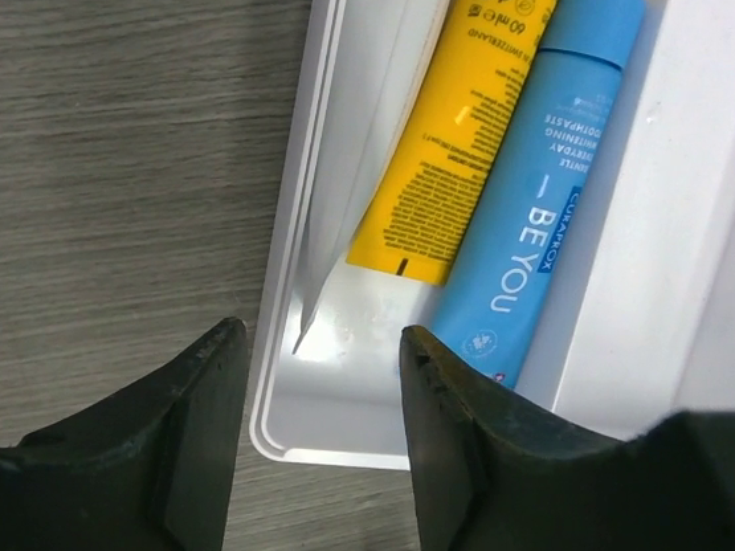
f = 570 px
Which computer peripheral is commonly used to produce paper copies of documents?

A printer

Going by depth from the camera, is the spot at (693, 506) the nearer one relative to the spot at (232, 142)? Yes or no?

yes

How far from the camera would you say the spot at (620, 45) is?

It's 18.8 cm away.

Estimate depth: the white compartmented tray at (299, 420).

About 20.6 cm from the camera.

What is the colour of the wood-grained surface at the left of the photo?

The wood-grained surface is grey.

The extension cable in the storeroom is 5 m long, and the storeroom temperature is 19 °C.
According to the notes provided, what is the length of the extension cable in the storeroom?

The extension cable in the storeroom is 5 m long.

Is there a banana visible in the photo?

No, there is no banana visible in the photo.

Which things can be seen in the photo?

The photo shows a white tray with compartments, a yellow tube, a blue toothpaste tube, a pale pointed object, dark gripper fingers and a wood-grained surface.

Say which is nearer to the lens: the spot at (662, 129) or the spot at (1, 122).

The spot at (1, 122) is the nearer one.

